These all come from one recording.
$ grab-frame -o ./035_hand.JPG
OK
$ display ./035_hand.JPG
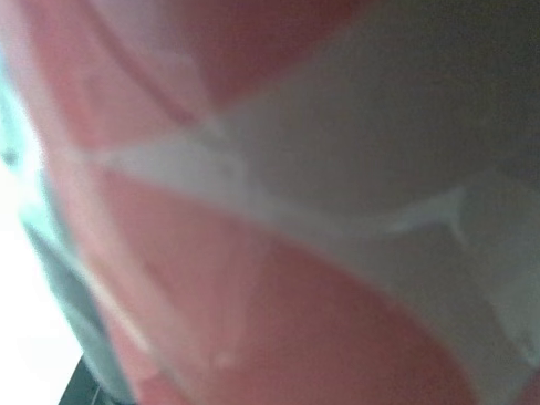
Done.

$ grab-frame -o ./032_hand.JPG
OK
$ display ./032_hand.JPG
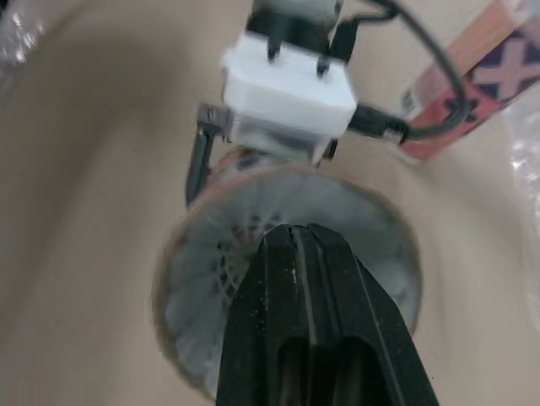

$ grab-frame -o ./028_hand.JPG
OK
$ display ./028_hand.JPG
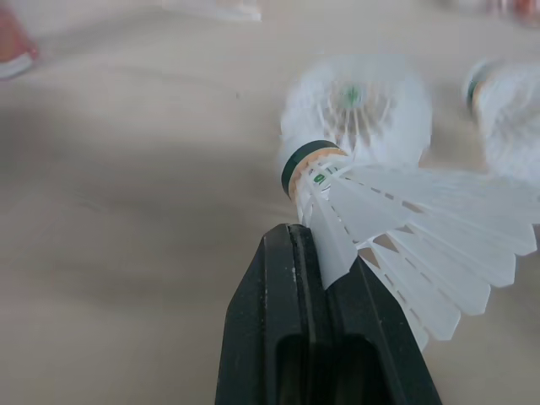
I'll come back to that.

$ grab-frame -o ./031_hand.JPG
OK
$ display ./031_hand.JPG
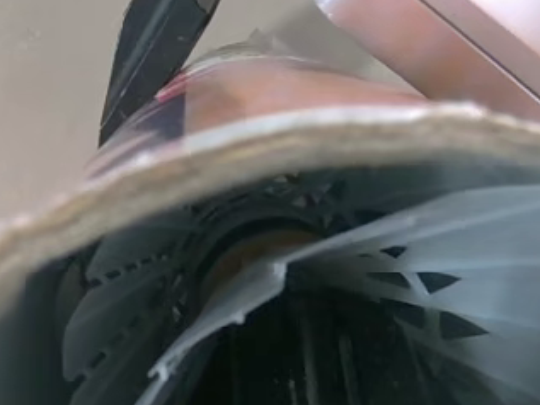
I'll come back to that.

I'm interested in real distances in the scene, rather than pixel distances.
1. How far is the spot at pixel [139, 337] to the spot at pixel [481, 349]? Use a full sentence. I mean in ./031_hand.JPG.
The vector from the spot at pixel [139, 337] to the spot at pixel [481, 349] has a length of 46 mm.
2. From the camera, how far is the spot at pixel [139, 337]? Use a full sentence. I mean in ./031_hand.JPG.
Seen from the camera, the spot at pixel [139, 337] lies at a depth of 88 mm.
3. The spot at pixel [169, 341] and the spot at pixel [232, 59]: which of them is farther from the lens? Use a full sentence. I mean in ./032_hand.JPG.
Of the spot at pixel [169, 341] and the spot at pixel [232, 59], the one with the larger depth is the spot at pixel [232, 59].
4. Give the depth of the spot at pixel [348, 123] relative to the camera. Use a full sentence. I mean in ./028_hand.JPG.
The spot at pixel [348, 123] appears at a camera distance of 157 mm.
